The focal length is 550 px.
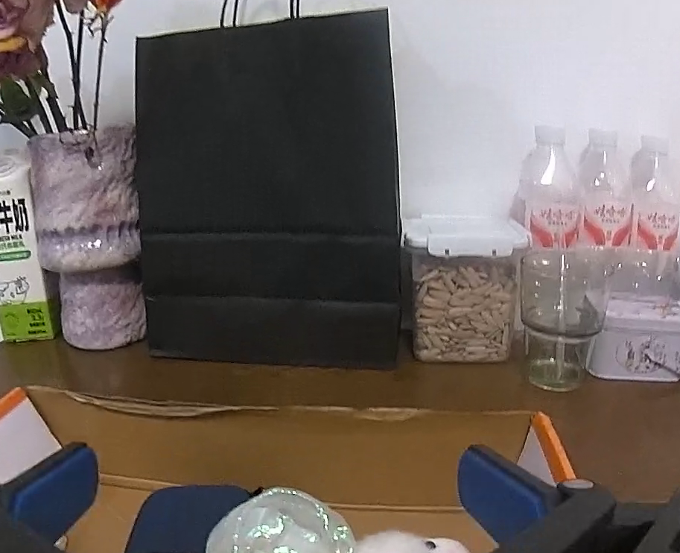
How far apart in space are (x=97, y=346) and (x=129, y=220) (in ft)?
0.480

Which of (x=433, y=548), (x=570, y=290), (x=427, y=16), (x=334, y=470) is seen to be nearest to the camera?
(x=433, y=548)

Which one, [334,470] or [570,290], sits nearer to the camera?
[334,470]

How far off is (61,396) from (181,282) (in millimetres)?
224

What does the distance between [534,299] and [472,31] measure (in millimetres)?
285

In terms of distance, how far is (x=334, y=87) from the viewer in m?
0.467

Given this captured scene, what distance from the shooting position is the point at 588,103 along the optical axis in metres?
0.541

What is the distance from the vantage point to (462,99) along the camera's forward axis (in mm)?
561

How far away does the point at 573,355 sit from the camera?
0.470m

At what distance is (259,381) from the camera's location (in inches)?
19.80

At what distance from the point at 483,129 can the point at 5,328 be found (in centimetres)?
60.1

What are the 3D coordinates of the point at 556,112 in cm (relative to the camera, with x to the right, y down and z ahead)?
(23.6, -17.8, 54.9)

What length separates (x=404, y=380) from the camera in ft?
1.638

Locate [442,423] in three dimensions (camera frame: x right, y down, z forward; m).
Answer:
(0.058, 0.081, 0.299)

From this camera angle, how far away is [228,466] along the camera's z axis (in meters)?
0.320

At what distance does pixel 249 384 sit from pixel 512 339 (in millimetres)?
261

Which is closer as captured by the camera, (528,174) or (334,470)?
(334,470)

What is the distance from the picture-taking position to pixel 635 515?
81 millimetres

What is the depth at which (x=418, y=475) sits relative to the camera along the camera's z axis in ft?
1.012

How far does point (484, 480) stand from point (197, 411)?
22.8 cm

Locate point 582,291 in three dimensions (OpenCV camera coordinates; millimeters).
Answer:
(230, 11, 491)

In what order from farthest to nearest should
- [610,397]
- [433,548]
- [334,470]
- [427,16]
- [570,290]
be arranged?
[427,16] > [570,290] > [610,397] > [334,470] > [433,548]
